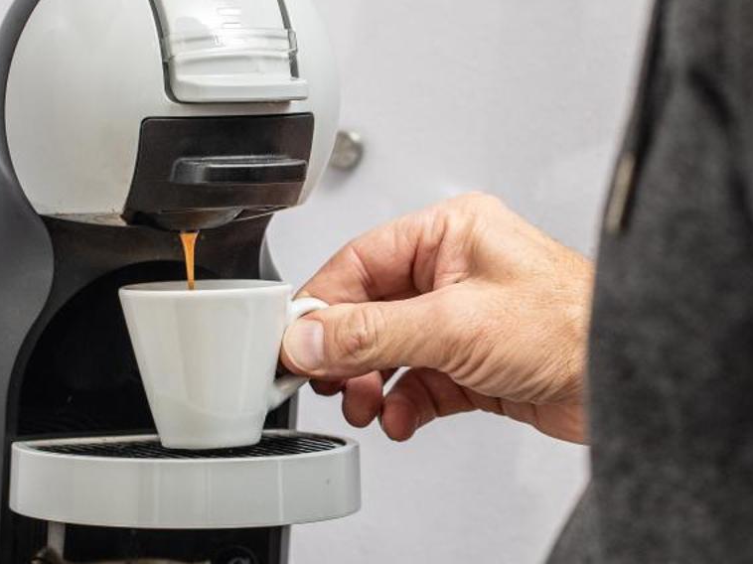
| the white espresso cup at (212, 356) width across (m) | 0.062 |
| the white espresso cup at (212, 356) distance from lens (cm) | 106.8 |
